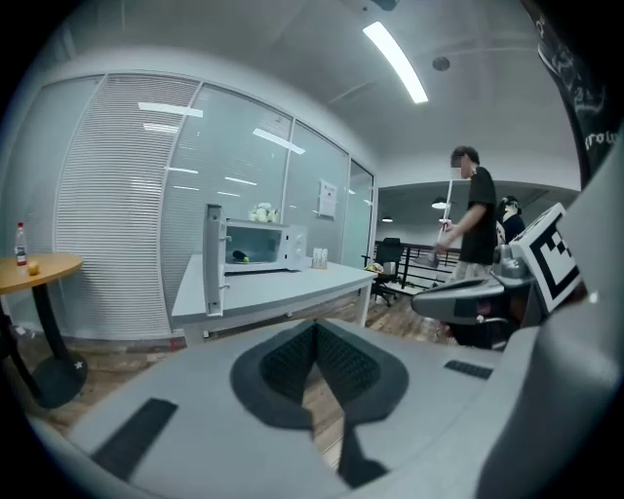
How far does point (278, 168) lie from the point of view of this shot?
Close to 1.391 m.

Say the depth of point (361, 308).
About 0.903 m.

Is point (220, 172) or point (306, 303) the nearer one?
Closer: point (306, 303)

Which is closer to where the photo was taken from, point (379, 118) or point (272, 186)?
Looks like point (272, 186).

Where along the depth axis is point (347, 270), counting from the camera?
Point (347, 270) sits about 0.961 m away.

